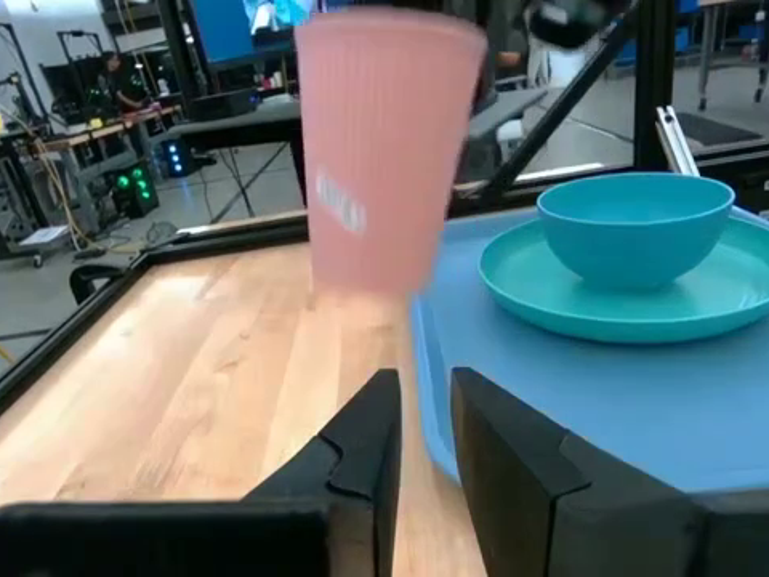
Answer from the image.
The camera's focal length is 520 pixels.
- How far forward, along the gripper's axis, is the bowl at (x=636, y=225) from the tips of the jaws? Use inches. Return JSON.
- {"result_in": 10.2}
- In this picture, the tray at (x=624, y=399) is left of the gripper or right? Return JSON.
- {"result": "right"}
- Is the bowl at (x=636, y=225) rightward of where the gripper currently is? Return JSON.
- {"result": true}
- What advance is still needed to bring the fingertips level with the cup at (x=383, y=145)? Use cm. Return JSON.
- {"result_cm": 12.3}
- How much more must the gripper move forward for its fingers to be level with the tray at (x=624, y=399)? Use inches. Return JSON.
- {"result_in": 7.7}
